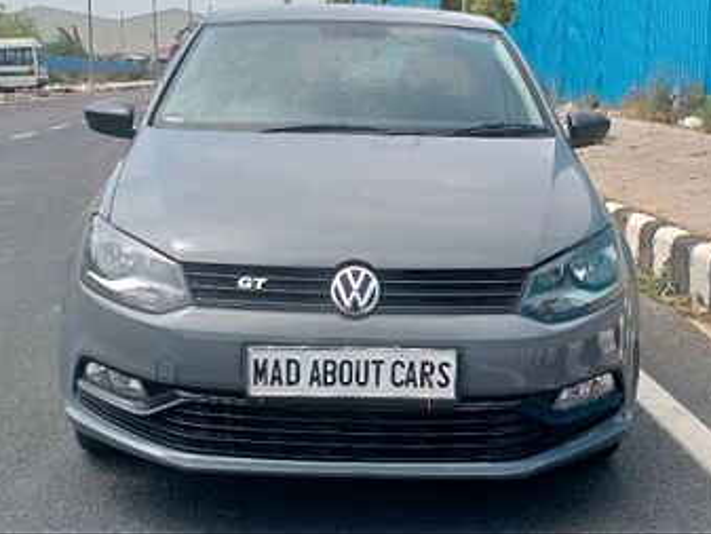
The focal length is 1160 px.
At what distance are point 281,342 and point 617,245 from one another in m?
1.03

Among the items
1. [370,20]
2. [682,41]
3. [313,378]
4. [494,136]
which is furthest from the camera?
[682,41]

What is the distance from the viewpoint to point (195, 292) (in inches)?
114

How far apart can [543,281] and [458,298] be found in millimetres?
237

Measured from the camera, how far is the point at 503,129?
3893 mm

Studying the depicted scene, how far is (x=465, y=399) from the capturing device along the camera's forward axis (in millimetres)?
2831

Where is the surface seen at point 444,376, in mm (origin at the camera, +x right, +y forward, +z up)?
(214, 2813, -264)

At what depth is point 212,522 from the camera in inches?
119

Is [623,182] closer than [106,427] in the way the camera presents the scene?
No

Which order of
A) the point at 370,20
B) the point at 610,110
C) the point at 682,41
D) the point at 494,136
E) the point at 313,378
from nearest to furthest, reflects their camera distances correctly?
the point at 313,378, the point at 494,136, the point at 370,20, the point at 682,41, the point at 610,110

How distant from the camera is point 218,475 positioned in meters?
2.89

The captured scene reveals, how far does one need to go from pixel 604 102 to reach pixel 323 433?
1670 centimetres

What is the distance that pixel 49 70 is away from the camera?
65260mm

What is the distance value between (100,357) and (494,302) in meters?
1.02

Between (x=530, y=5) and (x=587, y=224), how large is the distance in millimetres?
21879

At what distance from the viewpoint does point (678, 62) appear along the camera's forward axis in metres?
15.0

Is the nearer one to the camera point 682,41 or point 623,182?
point 623,182

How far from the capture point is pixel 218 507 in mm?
3121

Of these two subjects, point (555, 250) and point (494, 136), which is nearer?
point (555, 250)

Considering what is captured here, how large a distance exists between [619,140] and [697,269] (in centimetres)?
772

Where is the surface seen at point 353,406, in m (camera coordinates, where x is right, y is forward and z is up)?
(0.00, 2.81, -0.33)

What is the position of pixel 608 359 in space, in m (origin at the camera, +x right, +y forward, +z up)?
(0.65, 3.01, -0.24)

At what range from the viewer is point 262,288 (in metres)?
2.88
